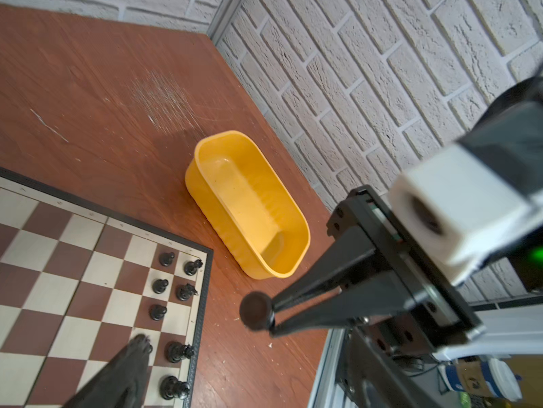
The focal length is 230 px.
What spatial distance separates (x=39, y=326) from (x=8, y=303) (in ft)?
0.104

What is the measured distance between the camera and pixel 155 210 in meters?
0.321

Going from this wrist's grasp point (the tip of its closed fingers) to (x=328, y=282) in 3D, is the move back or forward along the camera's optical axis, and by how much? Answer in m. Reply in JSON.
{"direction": "forward", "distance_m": 0.057}

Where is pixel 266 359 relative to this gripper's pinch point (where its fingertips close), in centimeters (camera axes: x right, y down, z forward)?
(0.1, 17.1, 25.6)

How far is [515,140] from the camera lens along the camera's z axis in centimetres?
8.1

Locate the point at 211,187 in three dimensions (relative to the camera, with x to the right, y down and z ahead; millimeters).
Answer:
(-91, -22, 335)

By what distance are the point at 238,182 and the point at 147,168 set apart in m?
0.178

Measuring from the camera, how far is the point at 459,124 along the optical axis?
0.548 meters

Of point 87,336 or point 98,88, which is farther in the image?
point 98,88

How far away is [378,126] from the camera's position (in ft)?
2.001

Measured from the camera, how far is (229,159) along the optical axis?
477mm

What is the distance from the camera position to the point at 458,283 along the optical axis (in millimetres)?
147

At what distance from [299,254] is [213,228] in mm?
158

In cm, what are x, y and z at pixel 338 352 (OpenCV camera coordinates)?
(13.2, 27.8, 46.5)

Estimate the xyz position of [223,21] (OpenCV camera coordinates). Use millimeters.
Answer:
(-138, -473, 644)

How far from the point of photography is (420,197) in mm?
93

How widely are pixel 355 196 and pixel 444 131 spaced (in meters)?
0.532

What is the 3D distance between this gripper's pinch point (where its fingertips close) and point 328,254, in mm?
78

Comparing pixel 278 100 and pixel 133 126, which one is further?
pixel 278 100

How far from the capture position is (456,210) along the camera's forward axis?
0.270 feet

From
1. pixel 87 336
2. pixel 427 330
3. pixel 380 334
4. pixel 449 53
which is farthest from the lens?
pixel 449 53

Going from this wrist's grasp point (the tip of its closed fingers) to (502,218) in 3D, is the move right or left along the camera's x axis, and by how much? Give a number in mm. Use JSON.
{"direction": "right", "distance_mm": 78}

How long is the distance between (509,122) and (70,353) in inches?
12.64

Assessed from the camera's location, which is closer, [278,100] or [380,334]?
[380,334]

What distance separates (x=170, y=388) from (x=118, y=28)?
1.872ft

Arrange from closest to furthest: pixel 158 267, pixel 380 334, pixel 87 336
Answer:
1. pixel 380 334
2. pixel 87 336
3. pixel 158 267

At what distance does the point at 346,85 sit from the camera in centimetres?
60.3
